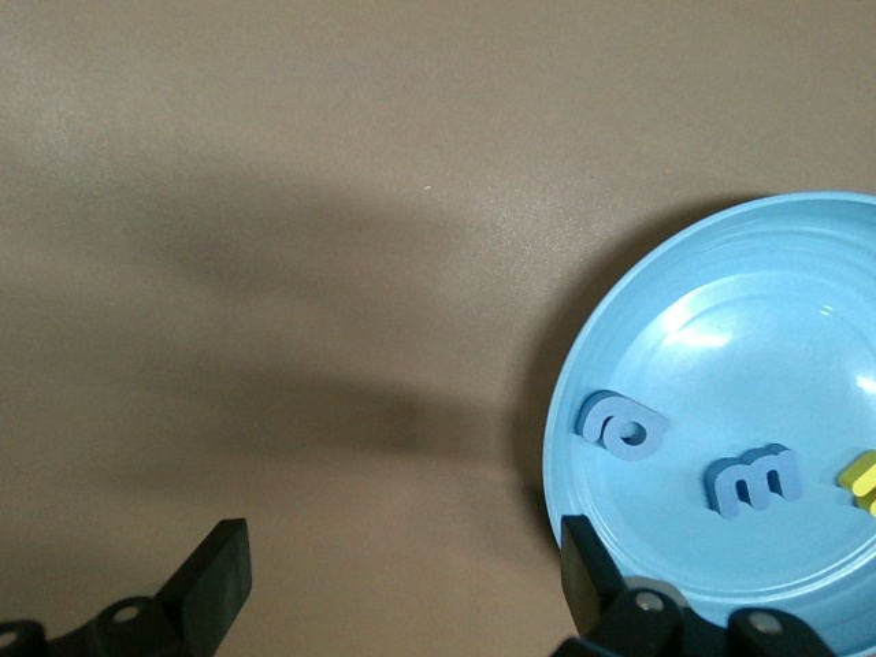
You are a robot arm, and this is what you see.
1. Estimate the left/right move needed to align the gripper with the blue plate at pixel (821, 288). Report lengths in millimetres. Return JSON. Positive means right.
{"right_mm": 165}
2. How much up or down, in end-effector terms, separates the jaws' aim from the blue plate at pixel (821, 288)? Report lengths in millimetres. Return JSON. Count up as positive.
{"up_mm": 71}
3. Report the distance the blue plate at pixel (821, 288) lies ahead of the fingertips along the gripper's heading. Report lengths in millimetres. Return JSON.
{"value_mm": 54}
